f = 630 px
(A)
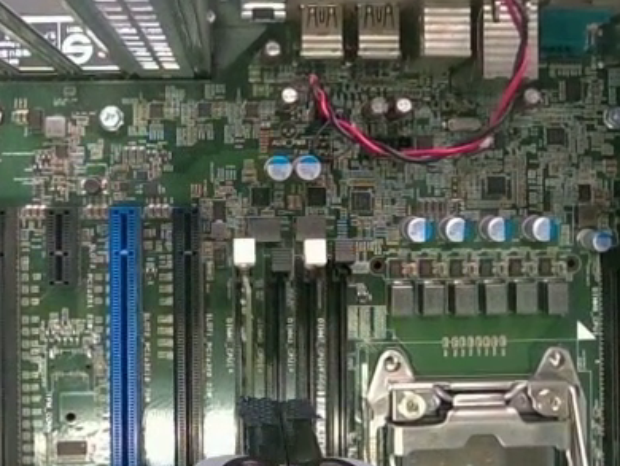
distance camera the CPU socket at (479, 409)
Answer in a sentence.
Its depth is about 22 centimetres.
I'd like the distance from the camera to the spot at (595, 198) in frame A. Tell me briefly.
Depth: 23 centimetres.
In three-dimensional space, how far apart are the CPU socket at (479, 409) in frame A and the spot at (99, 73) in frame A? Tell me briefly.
Around 17 centimetres, point to point.
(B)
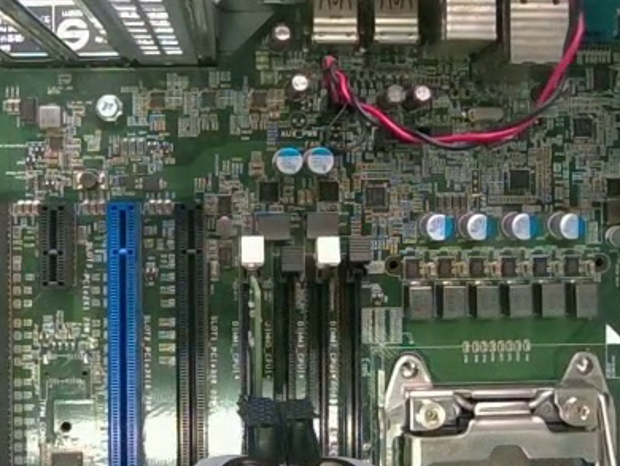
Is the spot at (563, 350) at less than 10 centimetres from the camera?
No.
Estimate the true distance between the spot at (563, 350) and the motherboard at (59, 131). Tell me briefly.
Close to 18 centimetres.
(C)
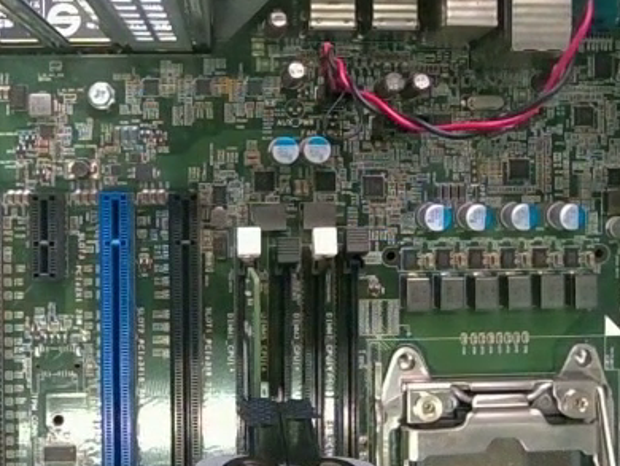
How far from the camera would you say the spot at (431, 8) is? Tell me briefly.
Depth: 18 centimetres.
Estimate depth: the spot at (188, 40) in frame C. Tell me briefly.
Roughly 18 centimetres.
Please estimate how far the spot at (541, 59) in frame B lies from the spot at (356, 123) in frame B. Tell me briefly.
Best guess: 6 centimetres.
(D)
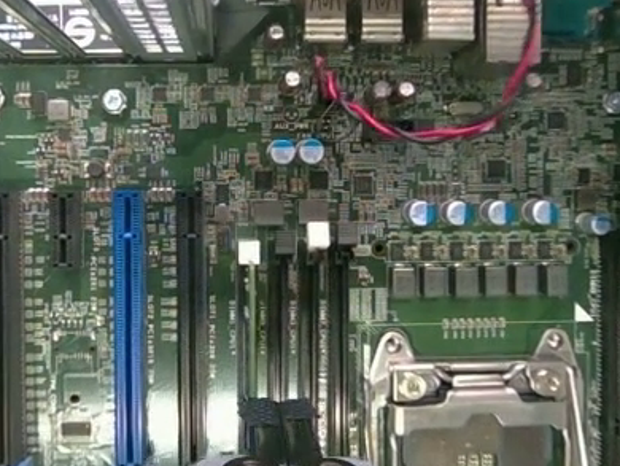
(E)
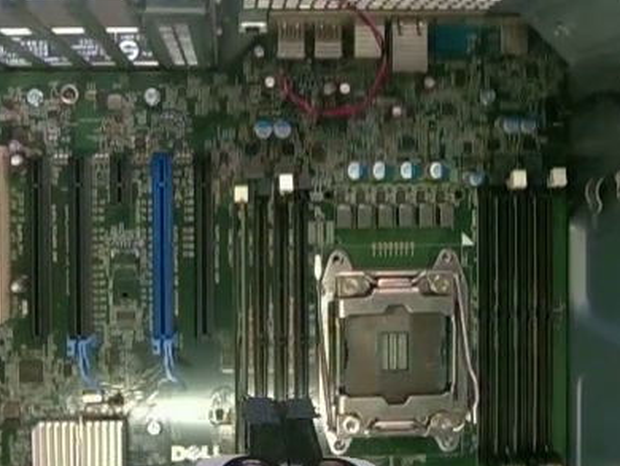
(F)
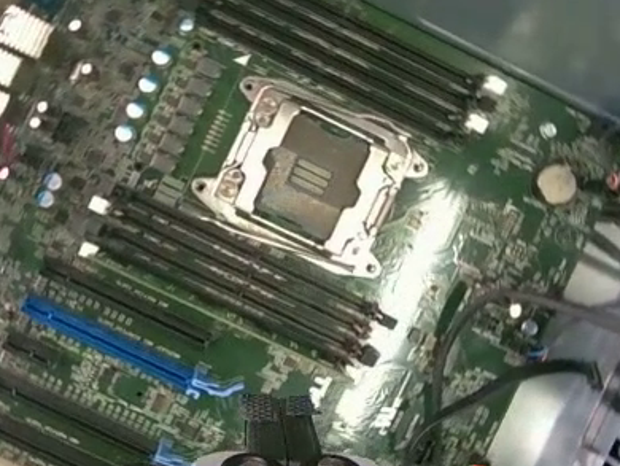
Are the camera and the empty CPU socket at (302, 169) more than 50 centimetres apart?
No.
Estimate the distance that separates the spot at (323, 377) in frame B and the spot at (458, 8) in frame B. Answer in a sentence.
It comes to 12 centimetres.
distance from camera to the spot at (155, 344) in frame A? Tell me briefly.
21 centimetres or so.
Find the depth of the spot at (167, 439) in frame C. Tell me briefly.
Close to 20 centimetres.
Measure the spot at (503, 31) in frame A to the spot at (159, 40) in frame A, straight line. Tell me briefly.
Around 10 centimetres.
